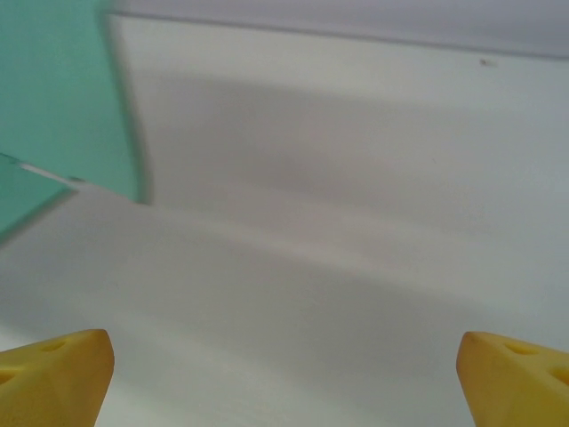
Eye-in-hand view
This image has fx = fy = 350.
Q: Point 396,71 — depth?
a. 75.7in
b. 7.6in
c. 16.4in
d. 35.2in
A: c
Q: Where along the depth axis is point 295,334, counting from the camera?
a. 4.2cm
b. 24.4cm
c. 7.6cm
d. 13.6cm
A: b
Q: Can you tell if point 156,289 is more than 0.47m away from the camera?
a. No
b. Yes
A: a
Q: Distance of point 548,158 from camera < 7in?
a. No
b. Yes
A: a
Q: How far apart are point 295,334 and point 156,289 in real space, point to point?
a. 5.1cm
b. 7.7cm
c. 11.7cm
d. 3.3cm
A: c
